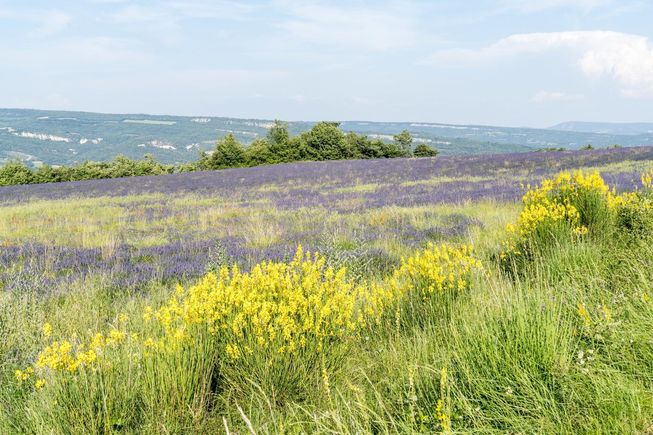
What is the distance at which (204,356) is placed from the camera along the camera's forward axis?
2.46 metres

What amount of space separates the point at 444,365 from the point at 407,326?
1.34 meters

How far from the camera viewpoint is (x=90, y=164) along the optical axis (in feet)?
181

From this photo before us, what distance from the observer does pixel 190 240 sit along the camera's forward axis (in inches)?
332

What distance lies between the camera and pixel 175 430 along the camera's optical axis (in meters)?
2.12

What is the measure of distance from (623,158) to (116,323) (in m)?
25.6

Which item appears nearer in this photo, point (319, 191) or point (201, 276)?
point (201, 276)

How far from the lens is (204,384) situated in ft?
7.78

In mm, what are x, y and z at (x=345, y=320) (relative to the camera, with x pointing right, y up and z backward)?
(152, -837, -3041)

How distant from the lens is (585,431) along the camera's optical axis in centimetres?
160

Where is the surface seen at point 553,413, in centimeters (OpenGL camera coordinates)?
(101, -87, -166)

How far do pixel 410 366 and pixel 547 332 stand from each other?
761 millimetres

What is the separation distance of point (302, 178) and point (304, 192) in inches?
276

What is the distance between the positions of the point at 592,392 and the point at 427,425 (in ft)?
2.63

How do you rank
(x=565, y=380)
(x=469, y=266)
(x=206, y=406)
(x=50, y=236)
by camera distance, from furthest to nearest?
(x=50, y=236), (x=469, y=266), (x=206, y=406), (x=565, y=380)

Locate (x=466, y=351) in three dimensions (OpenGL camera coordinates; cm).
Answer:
(83, -80, -222)

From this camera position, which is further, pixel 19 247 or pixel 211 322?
pixel 19 247

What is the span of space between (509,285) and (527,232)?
2277 millimetres

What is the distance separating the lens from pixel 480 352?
2.13 metres

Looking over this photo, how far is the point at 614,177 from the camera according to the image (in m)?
12.0

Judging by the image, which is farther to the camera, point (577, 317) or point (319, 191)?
point (319, 191)

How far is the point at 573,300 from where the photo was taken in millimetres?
2730

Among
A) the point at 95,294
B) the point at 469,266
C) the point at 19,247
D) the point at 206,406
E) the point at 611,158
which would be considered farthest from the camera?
the point at 611,158
